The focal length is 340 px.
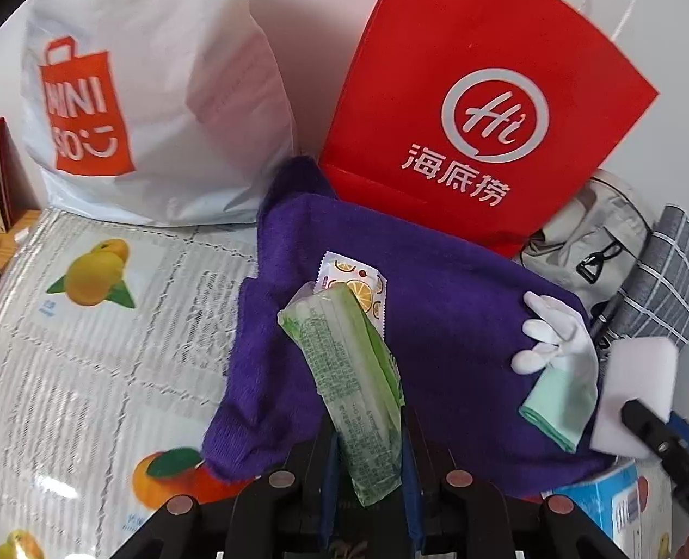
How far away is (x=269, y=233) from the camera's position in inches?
9.95

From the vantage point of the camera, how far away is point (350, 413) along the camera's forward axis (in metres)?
0.101

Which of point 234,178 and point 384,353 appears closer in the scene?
point 384,353

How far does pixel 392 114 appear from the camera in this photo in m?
0.235

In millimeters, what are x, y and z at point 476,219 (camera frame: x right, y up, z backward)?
(124, 60, -299)

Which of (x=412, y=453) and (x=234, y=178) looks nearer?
(x=412, y=453)

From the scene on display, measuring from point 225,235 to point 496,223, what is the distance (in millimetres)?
247

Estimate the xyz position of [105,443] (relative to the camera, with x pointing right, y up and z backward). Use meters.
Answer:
(-0.157, -0.096, -0.155)

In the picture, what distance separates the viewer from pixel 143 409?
0.579 ft

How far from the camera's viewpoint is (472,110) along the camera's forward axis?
21.6cm

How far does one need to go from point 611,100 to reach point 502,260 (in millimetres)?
196

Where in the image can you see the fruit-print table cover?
(74, 345)

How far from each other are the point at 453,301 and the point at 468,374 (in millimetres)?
72

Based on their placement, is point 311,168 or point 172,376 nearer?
point 172,376

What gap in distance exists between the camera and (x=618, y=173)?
0.335 meters

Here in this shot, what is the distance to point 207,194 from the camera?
23.2 cm

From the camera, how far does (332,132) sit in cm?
25.8

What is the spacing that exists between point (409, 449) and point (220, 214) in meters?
0.226
